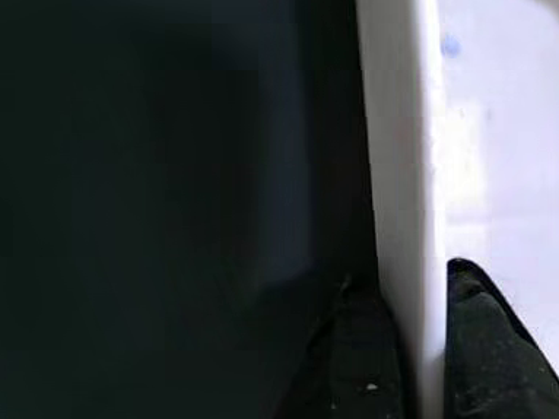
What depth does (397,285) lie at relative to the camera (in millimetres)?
77

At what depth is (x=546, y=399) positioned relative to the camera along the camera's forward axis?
2.38 inches

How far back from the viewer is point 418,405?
0.226 feet

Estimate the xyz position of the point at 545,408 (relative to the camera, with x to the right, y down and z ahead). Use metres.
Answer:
(0.028, 0.021, 0.059)

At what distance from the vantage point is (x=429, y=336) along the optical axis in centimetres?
6.9

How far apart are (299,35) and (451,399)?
7.0 cm

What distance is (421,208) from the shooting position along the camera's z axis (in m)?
0.07

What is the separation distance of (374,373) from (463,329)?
0.01 metres

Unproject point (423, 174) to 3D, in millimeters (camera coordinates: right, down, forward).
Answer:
(17, -4, 69)

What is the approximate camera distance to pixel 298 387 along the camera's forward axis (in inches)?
2.67

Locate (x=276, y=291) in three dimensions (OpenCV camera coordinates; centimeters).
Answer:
(0.0, 1.4, 10.4)

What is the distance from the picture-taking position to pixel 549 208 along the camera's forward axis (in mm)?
180

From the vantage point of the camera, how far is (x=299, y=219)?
0.11 metres

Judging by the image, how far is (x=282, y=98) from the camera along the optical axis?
106mm

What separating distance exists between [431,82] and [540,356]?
0.03 metres
